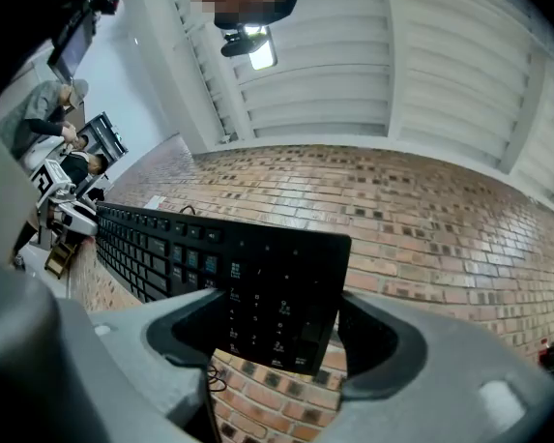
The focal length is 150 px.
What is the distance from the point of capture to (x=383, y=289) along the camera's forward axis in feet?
1.25

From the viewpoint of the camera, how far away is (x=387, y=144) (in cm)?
92.8

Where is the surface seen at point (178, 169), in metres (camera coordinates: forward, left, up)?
(1.542, 1.198, 0.621)

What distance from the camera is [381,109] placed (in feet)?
3.23

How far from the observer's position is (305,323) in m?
0.09

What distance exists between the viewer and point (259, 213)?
726mm

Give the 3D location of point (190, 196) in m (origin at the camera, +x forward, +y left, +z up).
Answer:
(1.016, 0.651, 0.184)

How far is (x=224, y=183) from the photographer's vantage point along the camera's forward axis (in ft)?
3.32

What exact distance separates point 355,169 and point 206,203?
3.143 ft

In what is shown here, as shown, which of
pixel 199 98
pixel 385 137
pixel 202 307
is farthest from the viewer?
pixel 199 98

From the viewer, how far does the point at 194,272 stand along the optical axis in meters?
0.11

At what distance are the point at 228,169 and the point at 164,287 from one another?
1172 mm

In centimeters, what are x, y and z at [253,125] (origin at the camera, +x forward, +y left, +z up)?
(163.7, 29.8, 120.6)

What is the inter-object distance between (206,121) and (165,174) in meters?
0.85

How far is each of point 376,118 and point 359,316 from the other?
5.620ft

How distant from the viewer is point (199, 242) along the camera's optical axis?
0.355 ft

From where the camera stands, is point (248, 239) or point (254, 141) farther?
point (254, 141)

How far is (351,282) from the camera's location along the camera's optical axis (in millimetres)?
427

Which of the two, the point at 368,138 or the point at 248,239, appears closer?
the point at 248,239

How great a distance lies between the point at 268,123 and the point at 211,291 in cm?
190.4

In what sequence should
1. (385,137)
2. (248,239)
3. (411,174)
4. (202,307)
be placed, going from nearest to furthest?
(202,307) → (248,239) → (411,174) → (385,137)

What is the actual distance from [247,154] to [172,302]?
4.568 feet

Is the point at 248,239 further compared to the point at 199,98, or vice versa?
the point at 199,98
